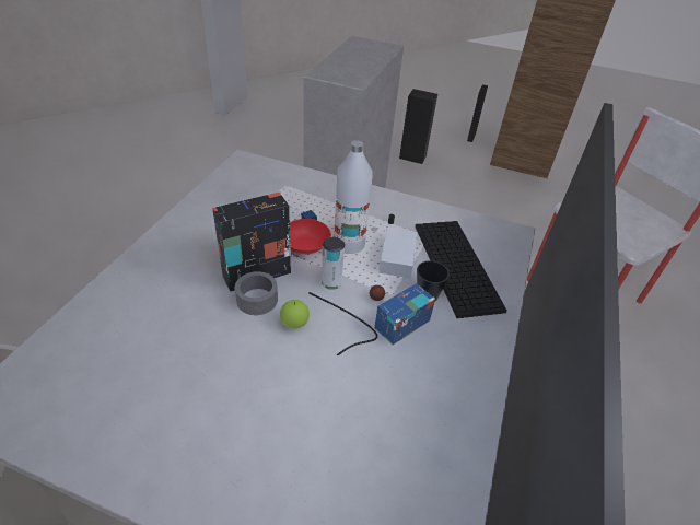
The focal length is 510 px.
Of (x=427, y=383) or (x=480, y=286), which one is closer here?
(x=427, y=383)

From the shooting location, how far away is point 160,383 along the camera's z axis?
3.434ft

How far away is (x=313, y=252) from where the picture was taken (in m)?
1.33

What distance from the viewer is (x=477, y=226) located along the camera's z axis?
1.50m

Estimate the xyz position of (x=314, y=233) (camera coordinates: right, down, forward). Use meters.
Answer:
(-0.099, -0.081, 1.416)

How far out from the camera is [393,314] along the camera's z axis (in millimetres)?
1123

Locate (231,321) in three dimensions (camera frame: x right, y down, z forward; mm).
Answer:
(-276, 136, 1181)

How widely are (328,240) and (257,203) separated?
7.34 inches

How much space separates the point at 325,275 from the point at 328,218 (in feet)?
0.96

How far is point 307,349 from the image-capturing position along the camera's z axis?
113.4 centimetres

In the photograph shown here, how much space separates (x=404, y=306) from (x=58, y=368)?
745 millimetres

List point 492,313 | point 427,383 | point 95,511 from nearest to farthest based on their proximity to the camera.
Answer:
1. point 427,383
2. point 492,313
3. point 95,511

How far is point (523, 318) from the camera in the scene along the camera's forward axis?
1525mm

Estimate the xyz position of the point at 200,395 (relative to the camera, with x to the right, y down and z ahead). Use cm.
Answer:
(-30.4, 27.1, 103.2)

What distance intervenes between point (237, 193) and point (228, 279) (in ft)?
1.38

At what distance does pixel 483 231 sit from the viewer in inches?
58.68

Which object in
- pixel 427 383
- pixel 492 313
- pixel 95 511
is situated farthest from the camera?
pixel 95 511

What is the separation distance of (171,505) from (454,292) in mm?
776

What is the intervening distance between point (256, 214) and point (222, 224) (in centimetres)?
7.8

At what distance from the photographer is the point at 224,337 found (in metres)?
1.14

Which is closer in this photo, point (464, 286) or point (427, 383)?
point (427, 383)

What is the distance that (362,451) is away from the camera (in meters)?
0.96
